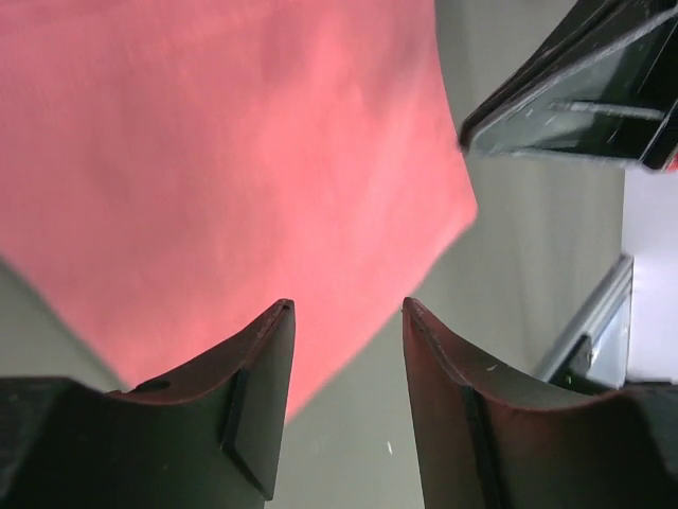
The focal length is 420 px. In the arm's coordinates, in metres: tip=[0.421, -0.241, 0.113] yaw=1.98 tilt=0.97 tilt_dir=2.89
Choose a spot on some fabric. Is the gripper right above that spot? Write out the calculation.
Fabric: at (213, 159)
Where the gripper would land: (248, 275)
Offset right in the image ≈ -0.016 m
Offset up in the image ≈ 0.055 m
Image right, in the arm's axes = (cos(yaw), sin(yaw)) = (cos(1.98), sin(1.98)) = (-0.398, 0.917)
Image up, in the arm's axes = (-sin(yaw), cos(yaw)) = (-0.917, -0.398)
Move = offset right · image right + offset up · image up = -0.016 · (-0.398, 0.917) + 0.055 · (-0.917, -0.398) = (-0.044, -0.037) m
New position = tip + move = (0.421, -0.241) + (-0.044, -0.037) = (0.377, -0.278) m
Distance to move = √((-0.044)² + (-0.037)²) = 0.057 m
Lined up (within 0.02 m)? 0.057 ≥ 0.02, so no
